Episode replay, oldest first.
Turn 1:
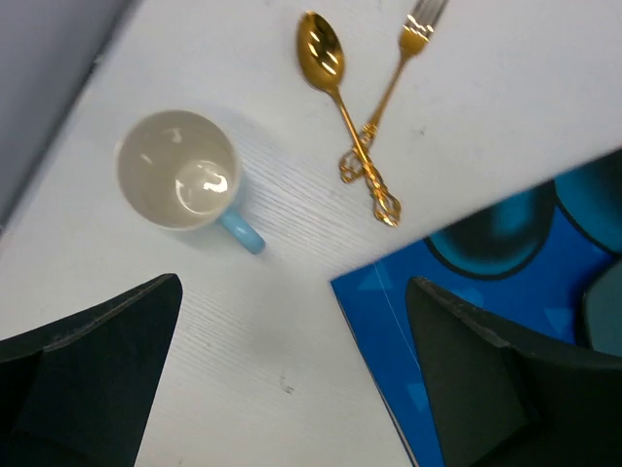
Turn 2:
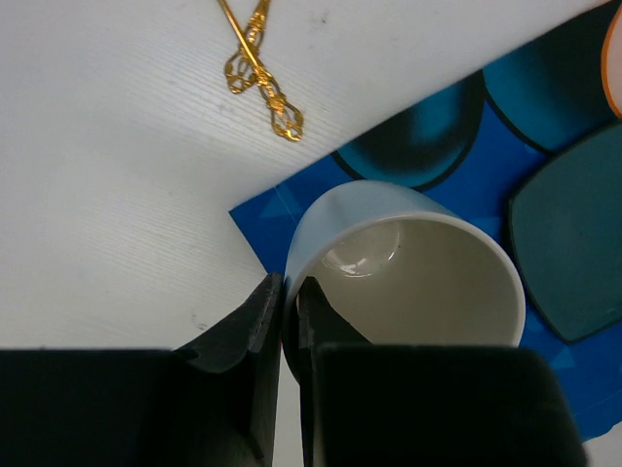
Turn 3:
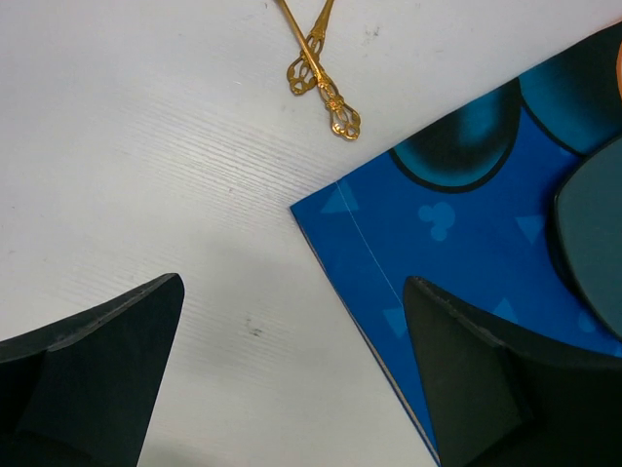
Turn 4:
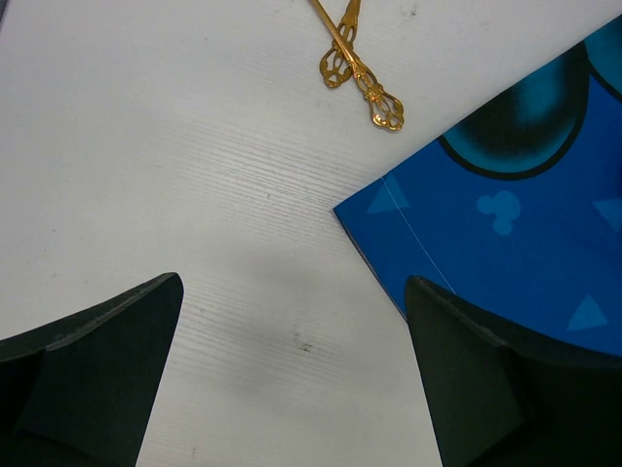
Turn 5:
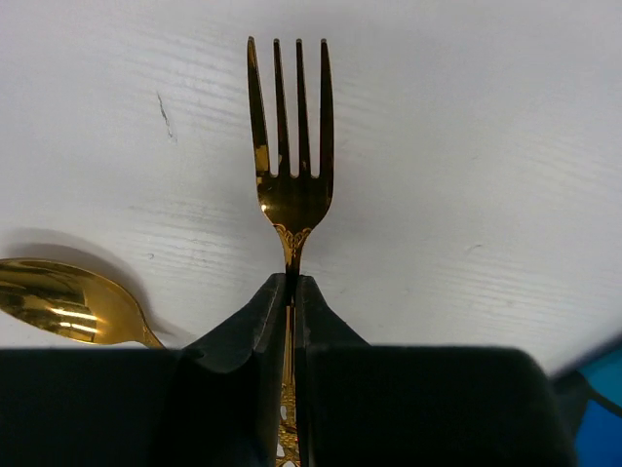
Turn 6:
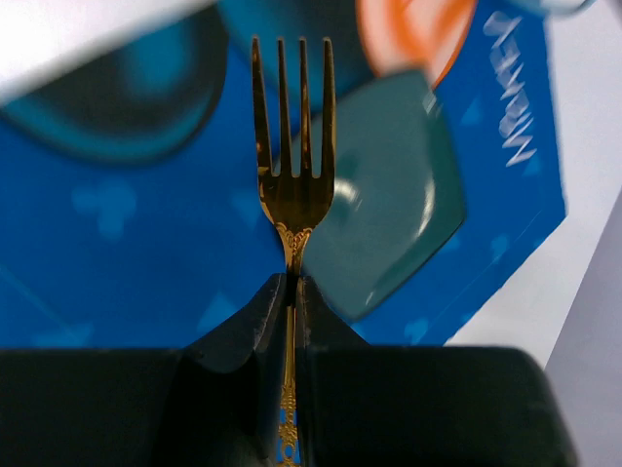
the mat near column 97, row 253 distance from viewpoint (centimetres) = 23.9
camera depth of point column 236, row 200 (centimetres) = 27.9
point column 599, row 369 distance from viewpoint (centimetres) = 62.7
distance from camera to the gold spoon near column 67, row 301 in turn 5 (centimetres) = 15.7
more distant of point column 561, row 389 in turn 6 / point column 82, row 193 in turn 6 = point column 561, row 389 in turn 6
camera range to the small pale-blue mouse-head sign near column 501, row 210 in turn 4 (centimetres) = 30.2
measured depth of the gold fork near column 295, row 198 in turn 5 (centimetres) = 13.5
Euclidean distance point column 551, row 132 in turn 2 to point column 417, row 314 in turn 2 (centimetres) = 26.2
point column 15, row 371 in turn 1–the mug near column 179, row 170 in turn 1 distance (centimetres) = 29.6
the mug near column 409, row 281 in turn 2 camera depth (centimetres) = 19.7
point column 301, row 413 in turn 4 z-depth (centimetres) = 29.2
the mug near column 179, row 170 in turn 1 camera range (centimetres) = 34.2
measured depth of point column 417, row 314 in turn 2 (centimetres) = 18.1
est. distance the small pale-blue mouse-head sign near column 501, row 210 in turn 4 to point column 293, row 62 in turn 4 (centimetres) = 19.9
